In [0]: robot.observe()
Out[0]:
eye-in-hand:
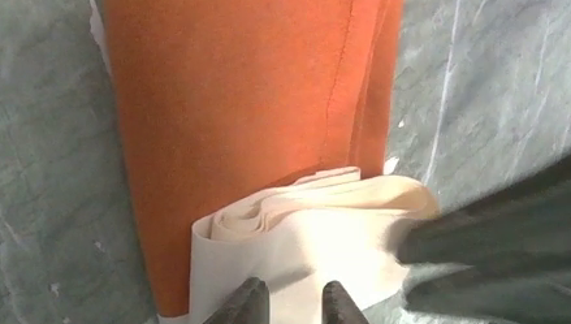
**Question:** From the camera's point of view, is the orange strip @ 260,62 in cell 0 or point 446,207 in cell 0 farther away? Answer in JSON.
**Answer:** {"estimate": "point 446,207 in cell 0"}

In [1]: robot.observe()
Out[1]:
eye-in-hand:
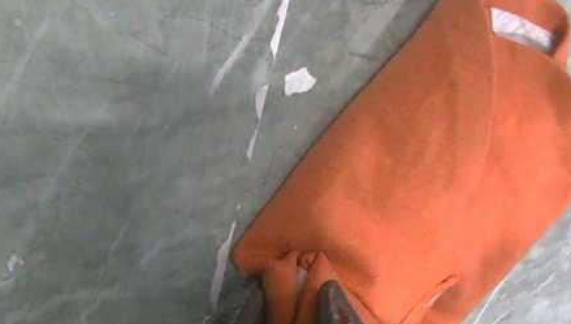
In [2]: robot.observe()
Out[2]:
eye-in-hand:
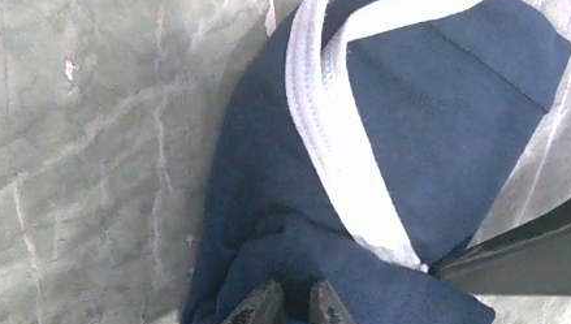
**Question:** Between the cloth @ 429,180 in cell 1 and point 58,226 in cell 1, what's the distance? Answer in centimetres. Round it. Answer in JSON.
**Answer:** {"estimate_cm": 9}

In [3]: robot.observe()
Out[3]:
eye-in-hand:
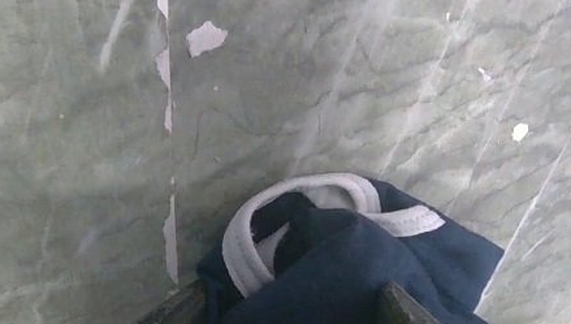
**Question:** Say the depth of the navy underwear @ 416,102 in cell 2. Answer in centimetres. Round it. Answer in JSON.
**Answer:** {"estimate_cm": 16}

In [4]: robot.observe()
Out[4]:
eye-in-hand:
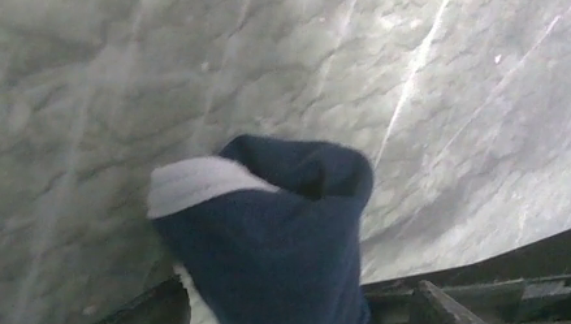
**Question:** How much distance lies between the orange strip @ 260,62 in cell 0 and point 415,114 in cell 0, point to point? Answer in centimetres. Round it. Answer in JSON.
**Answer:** {"estimate_cm": 8}

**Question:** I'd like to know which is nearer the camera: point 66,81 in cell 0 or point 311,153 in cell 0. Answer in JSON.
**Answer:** {"estimate": "point 66,81 in cell 0"}

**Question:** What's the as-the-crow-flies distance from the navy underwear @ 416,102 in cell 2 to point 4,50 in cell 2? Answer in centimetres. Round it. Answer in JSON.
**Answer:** {"estimate_cm": 11}

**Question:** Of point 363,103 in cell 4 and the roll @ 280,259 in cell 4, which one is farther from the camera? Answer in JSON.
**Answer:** {"estimate": "point 363,103 in cell 4"}

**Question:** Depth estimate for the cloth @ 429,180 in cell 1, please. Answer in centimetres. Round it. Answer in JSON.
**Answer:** {"estimate_cm": 15}

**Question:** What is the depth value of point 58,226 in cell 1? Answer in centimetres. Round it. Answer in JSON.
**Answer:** {"estimate_cm": 12}

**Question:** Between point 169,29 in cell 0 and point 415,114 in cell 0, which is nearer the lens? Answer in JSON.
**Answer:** {"estimate": "point 169,29 in cell 0"}

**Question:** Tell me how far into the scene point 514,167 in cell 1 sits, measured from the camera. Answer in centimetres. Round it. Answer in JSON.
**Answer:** {"estimate_cm": 18}

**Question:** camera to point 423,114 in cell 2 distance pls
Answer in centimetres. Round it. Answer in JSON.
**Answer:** {"estimate_cm": 17}

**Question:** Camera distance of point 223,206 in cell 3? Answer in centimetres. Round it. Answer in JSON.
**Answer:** {"estimate_cm": 14}

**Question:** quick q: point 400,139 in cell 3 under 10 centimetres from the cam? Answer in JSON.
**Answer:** {"estimate": false}

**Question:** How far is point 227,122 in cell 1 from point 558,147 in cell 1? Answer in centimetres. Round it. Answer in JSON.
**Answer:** {"estimate_cm": 12}

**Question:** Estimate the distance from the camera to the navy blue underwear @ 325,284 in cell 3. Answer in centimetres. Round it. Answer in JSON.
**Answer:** {"estimate_cm": 13}

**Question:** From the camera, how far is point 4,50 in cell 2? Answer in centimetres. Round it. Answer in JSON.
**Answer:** {"estimate_cm": 11}

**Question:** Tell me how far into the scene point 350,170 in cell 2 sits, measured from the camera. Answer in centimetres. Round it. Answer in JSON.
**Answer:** {"estimate_cm": 14}

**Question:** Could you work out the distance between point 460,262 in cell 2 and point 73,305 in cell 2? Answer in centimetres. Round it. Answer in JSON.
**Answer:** {"estimate_cm": 11}

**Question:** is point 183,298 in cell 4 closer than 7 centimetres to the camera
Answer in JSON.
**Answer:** {"estimate": false}

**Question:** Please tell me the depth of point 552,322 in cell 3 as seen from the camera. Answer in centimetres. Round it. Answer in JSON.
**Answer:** {"estimate_cm": 25}

